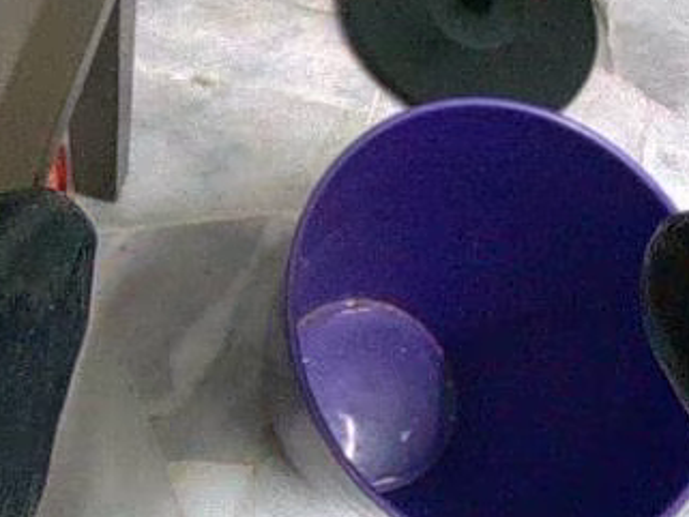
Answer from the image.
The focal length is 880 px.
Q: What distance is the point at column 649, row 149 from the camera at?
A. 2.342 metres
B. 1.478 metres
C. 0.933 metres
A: C
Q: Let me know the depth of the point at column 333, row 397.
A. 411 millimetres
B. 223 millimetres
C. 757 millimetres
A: C
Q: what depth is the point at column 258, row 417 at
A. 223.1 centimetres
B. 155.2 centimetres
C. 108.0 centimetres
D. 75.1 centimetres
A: D
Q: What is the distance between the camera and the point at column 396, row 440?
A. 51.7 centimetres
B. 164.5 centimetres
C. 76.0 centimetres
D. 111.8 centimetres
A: C
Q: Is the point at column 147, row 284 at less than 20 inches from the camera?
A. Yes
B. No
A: B
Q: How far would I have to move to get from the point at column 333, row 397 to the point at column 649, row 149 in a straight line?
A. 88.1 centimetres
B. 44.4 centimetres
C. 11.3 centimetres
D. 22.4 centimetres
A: B
